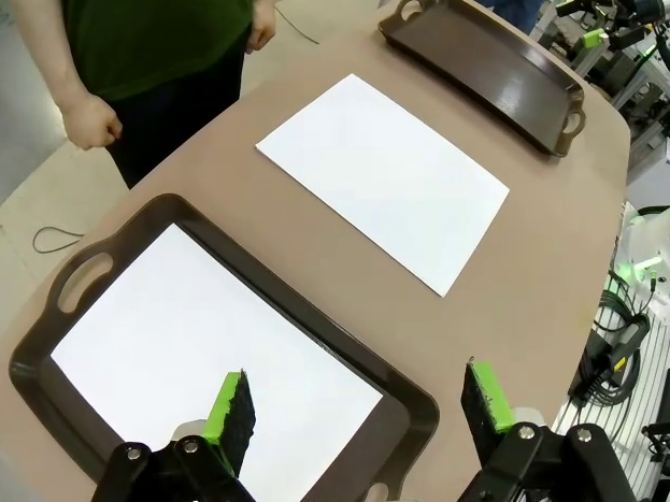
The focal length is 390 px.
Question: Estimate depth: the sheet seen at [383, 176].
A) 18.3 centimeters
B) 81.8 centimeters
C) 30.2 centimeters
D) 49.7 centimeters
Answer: D)

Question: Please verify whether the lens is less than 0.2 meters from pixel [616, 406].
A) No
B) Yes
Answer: A)

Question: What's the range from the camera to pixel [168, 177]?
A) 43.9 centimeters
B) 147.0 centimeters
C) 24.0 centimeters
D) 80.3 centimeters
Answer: A)

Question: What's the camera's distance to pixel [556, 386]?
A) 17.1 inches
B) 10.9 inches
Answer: A)

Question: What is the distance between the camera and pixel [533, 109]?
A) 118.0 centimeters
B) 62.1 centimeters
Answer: B)

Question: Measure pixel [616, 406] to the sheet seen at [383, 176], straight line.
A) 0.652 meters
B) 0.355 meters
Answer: A)

